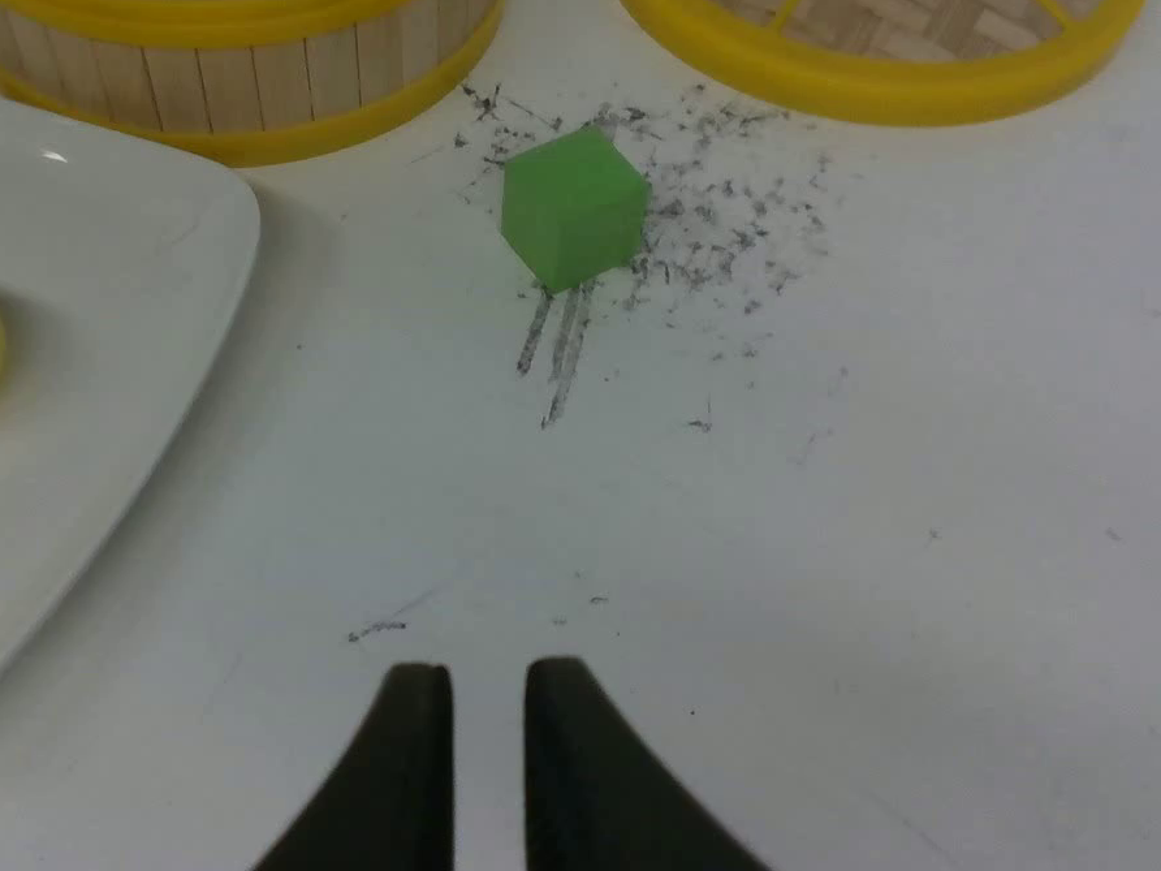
How much jaw opening does the green block at (575, 193) require?

0.052 m.

Report the depth value at the green block at (575, 193).

0.377 m.

